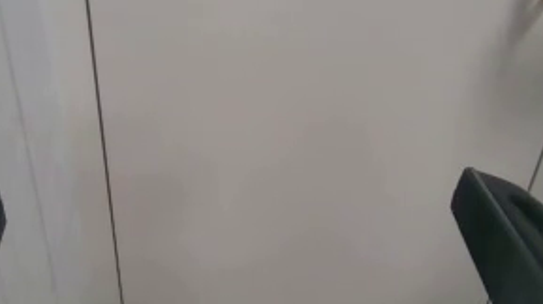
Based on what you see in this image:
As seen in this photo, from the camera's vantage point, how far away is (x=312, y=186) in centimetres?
57.4

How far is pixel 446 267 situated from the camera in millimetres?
641

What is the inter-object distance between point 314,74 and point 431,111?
0.11m

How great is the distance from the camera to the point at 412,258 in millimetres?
630

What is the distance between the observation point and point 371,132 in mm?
546

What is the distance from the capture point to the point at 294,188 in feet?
1.88

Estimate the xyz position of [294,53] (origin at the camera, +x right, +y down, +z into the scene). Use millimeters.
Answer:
(16, -76, 500)

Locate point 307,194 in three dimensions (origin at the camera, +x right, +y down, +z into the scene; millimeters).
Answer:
(32, 40, 577)

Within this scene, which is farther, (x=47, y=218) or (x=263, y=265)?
(x=263, y=265)

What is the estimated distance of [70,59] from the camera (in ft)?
1.57

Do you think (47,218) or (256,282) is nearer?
(47,218)

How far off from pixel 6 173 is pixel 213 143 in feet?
0.73

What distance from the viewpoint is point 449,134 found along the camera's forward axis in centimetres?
55.5

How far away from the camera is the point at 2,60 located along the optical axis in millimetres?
337

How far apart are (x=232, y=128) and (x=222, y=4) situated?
109 mm

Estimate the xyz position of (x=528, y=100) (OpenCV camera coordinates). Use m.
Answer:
(0.210, -0.040, 0.544)

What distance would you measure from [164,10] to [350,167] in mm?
216

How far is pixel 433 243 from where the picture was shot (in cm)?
62.2

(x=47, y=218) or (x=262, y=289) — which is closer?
(x=47, y=218)

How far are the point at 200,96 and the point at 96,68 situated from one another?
0.285 feet

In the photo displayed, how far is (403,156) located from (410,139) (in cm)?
1.8
